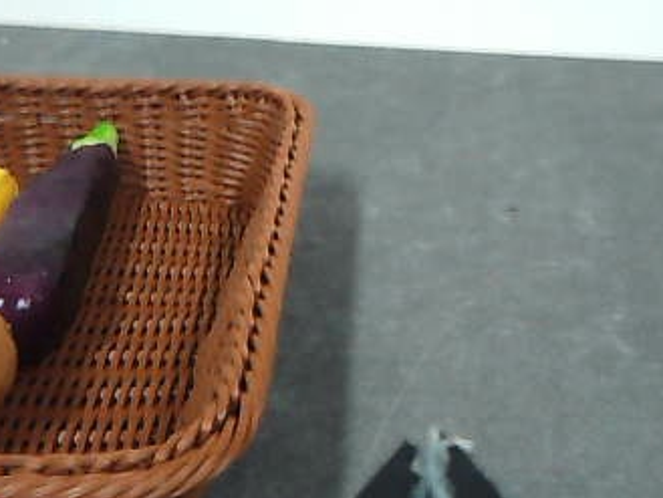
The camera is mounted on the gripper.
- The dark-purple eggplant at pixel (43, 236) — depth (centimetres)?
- 36.7cm
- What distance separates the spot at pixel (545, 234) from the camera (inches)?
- 18.3in
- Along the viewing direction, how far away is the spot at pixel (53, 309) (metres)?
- 0.344m
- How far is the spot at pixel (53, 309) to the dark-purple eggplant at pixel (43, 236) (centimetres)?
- 3.7cm
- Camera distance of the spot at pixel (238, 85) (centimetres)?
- 46.5cm
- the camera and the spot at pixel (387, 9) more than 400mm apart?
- Yes
